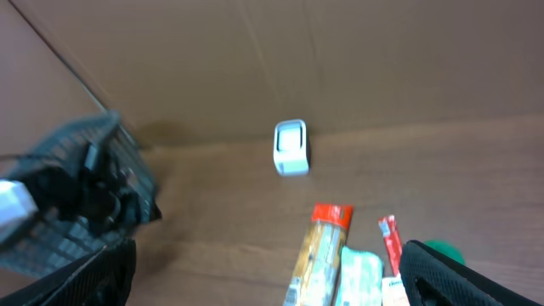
Query: What is the range offset of the spot at pixel (165, 130) behind the spot at pixel (325, 57)? I need it in inches. No need to be exact. Reply in plain English.
Result: Relative to the spot at pixel (325, 57), the spot at pixel (165, 130) is further back by 15 in.
Query: please estimate depth for the spot at pixel (139, 270)
I need it in inches. No need to be exact. Reply in plain English.
Result: The spot at pixel (139, 270) lies at roughly 28 in from the camera.
Query: distance from the spot at pixel (153, 38) to the spot at pixel (165, 130)? I need it in inches. No need to be exact. Reply in plain English.
Result: The distance of the spot at pixel (153, 38) from the spot at pixel (165, 130) is about 15 in.
Query: How far does the spot at pixel (150, 31) sit from the spot at pixel (381, 172)? I need it in inches. No need to be exact. Reply in plain English.
Result: The distance of the spot at pixel (381, 172) from the spot at pixel (150, 31) is about 28 in.
Query: How far is the spot at pixel (150, 31) from where the picture was taken? I need it in inches. No need to be exact. Reply in plain English.
Result: The spot at pixel (150, 31) has a depth from the camera of 29 in.
Query: How far does the spot at pixel (381, 172) lie from the point of view of this shot? I need it in inches. No need to be exact. Reply in plain English.
Result: The spot at pixel (381, 172) sits 26 in from the camera.
Query: Checking: how far is the spot at pixel (172, 240) from my camera right now? I need it in inches. No need to be exact. Reply in plain English.
Result: Judging by eye, the spot at pixel (172, 240) is 29 in from the camera.
